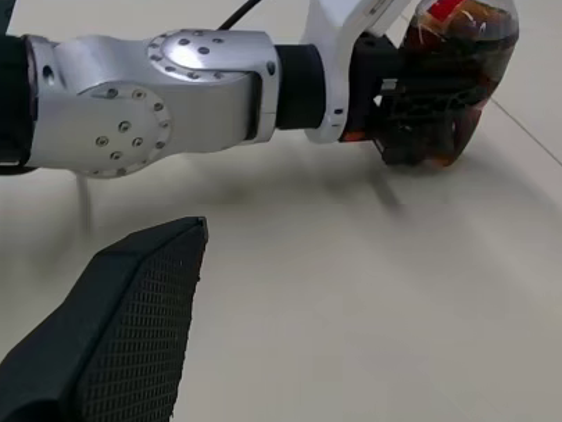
camera depth of point column 265, row 392: 24 centimetres
depth diff point column 397, row 178 - point column 416, row 276: 6 centimetres
range to point column 18, row 315: 26 centimetres
more distant: point column 346, row 135 or point column 117, row 86: point column 346, row 135
sensor-to-point column 376, row 196 distance: 34 centimetres
